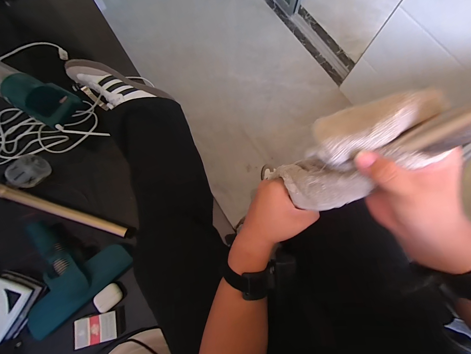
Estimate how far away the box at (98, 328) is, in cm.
46.0
